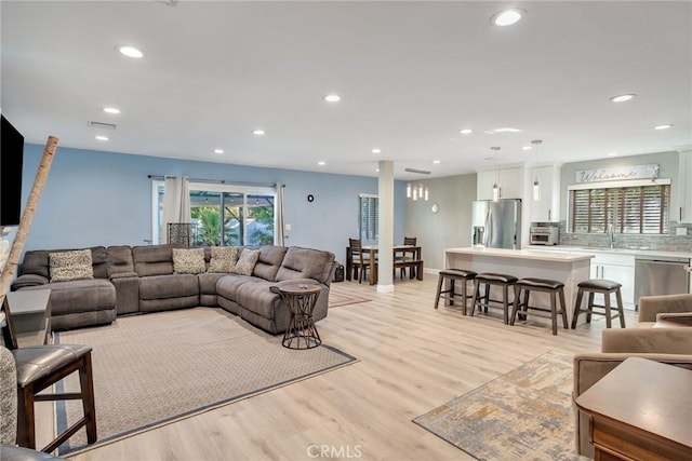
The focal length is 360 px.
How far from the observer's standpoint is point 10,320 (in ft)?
9.03

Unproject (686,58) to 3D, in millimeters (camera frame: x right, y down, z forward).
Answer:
(2212, -1118, 2355)

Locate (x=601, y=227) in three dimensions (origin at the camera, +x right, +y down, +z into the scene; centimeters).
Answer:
(443, -6, 627)

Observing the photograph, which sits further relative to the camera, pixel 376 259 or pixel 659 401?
pixel 376 259

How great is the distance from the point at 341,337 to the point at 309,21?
3219 mm

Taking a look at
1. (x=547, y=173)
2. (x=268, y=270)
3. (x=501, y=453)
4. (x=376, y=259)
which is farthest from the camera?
(x=376, y=259)

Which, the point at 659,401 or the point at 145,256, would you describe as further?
the point at 145,256

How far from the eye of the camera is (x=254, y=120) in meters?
3.97

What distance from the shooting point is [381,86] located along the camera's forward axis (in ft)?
9.57

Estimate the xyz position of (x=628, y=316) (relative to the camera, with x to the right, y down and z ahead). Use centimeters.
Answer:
(397, 121, 509)

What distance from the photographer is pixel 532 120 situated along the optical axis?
386 centimetres

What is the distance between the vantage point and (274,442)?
2199 millimetres

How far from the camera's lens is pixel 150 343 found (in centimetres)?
389

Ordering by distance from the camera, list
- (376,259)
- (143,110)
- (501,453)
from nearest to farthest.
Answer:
(501,453) → (143,110) → (376,259)

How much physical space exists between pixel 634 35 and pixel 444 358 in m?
2.86

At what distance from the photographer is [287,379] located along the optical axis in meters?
3.03

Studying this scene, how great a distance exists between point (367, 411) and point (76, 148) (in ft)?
19.4

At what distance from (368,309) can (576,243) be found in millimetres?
4101

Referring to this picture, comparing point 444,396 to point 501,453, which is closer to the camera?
point 501,453

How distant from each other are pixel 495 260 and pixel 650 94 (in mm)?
2857

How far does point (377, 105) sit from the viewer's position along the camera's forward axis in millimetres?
3396

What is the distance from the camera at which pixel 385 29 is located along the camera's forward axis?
2.04 meters

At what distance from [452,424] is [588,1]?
2.51 meters
